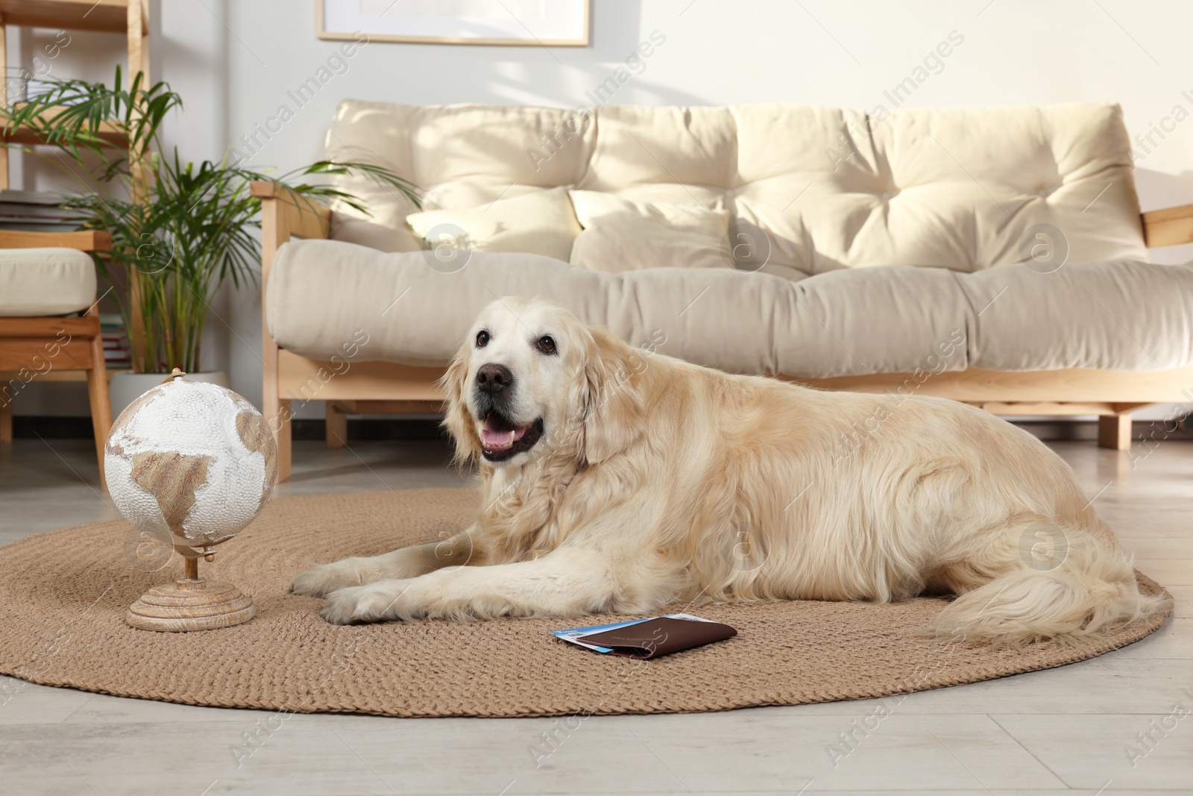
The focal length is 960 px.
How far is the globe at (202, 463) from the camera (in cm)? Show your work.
Edge pixels: (104, 463), (277, 463)
True span ~ 26.5 cm
Apparent span = 277 - 104 = 173 px
Distance from the camera = focal length * true span / apparent span = 960 * 26.5 / 173 = 147.1 cm
